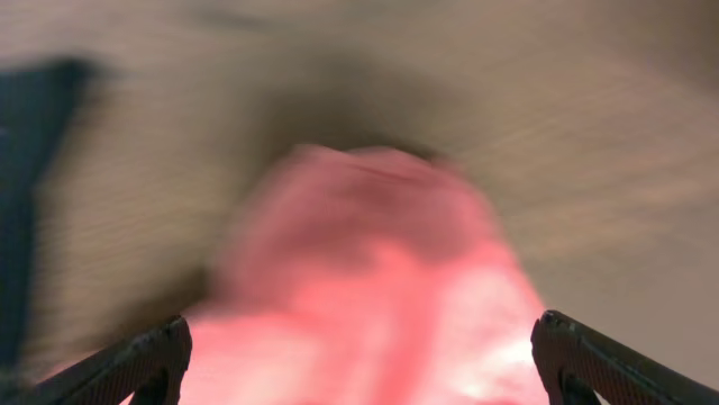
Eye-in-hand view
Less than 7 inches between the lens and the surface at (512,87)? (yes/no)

no

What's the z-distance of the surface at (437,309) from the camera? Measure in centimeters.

21.3

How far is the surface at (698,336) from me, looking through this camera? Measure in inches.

8.8

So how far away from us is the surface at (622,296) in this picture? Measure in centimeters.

22.8

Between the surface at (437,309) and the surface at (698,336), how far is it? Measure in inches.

6.5

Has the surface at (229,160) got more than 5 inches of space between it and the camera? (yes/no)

yes

